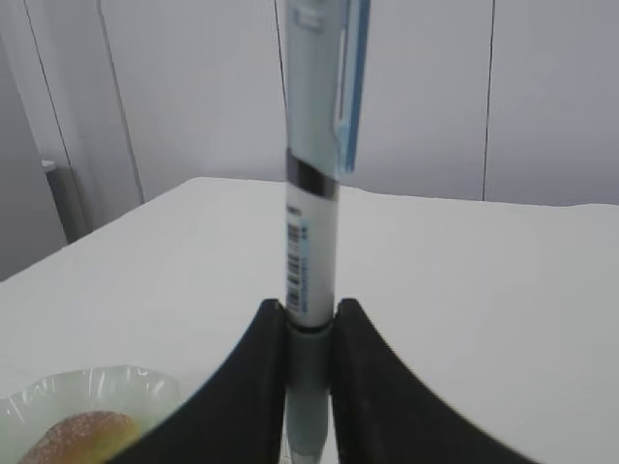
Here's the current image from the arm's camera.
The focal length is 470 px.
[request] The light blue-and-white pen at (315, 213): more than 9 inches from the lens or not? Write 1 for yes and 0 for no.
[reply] 0
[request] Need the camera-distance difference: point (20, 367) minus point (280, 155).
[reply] -21.7 inches
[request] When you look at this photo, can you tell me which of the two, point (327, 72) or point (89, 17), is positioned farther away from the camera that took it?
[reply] point (89, 17)
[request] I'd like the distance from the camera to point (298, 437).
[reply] 4.7 inches
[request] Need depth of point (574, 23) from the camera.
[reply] 31.4 inches
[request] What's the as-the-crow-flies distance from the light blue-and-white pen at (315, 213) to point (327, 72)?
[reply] 1.1 inches
